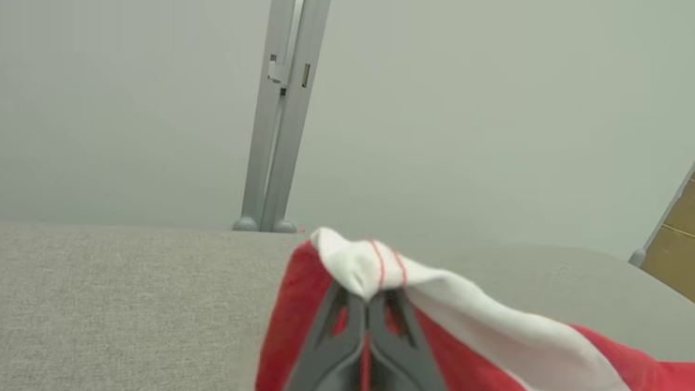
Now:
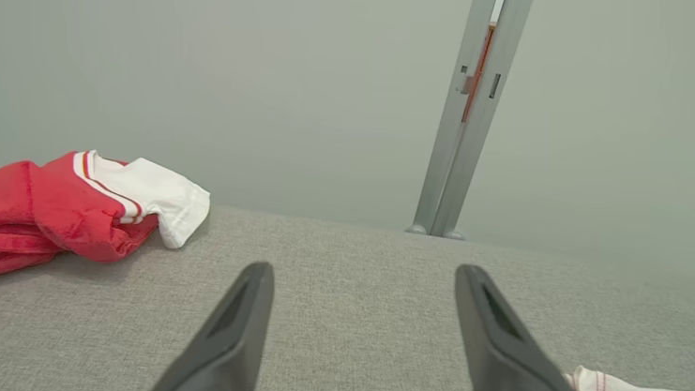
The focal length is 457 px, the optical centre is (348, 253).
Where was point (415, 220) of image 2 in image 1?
[243, 212]
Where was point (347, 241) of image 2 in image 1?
[153, 248]
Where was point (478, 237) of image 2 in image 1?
[308, 223]
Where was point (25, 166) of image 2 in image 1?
out of view
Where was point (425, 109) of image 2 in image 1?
[238, 98]
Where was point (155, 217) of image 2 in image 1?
out of view
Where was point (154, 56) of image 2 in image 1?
out of view
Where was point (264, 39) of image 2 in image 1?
[40, 22]
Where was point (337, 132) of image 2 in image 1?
[144, 125]
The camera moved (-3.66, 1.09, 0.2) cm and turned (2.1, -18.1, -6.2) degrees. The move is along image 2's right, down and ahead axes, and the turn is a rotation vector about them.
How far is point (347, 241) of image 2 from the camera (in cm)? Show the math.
Match in image 1: (153, 248)
Lens distortion: small
Without the rotation = (153, 248) rotated by (-2.1, 18.1, 6.2) degrees = (308, 253)
Shift in x = 308 - 347 = -39 px
Pixels from centre = 308 - 348 = -40 px
Depth = (focal length * move right - pixels from centre * move ahead) / shift = (457 * (-3.66) - (-40) * 0.2) / (-39) = (-1672.62 - (-8)) / (-39) = -1664.62 / (-39) = 42.7 cm
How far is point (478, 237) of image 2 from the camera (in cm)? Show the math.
Match in image 1: (308, 223)
Lens distortion: small
Without the rotation = (308, 223) rotated by (-2.1, 18.1, 6.2) degrees = (457, 243)
Shift in x = 457 - 478 = -21 px
Pixels from centre = 457 - 348 = 109 px
Depth = (focal length * move right - pixels from centre * move ahead) / shift = (457 * (-3.66) - 109 * 0.2) / (-21) = (-1672.62 - 21.8) / (-21) = -1694.42 / (-21) = 80.7 cm
